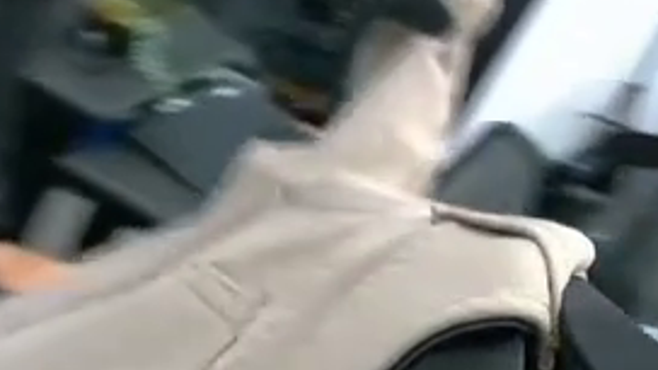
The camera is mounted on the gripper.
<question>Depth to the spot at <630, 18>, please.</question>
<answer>Estimated at 301 centimeters.</answer>
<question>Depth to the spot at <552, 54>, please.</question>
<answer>Estimated at 312 centimeters.</answer>
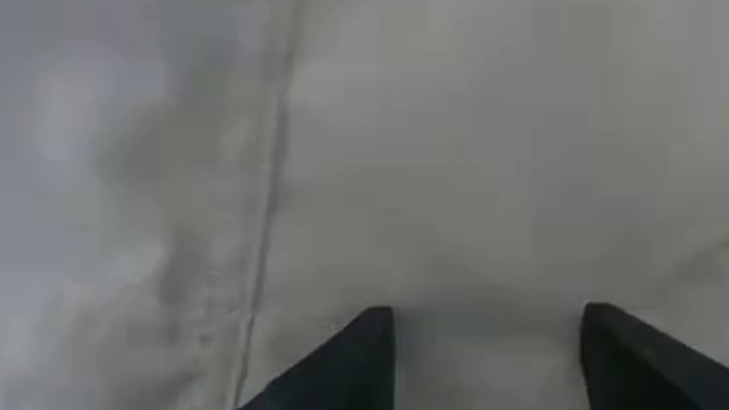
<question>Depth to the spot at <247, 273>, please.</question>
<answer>Estimated at 12 centimeters.</answer>
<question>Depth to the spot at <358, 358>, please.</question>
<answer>Estimated at 8 centimeters.</answer>
